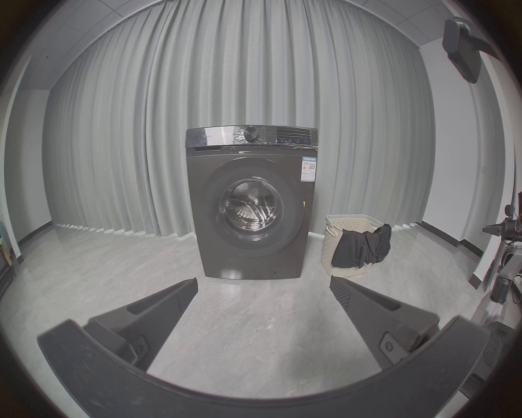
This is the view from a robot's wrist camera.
Which side should I shove the dark garment at [357, 248] from, right or left, so it slides out of the frame across the more distant side edge?
a: left b: right
b
Could the gripper sweep through the whole right half of the photo and hit the dark garment at [357, 248]?
a: yes b: no
a
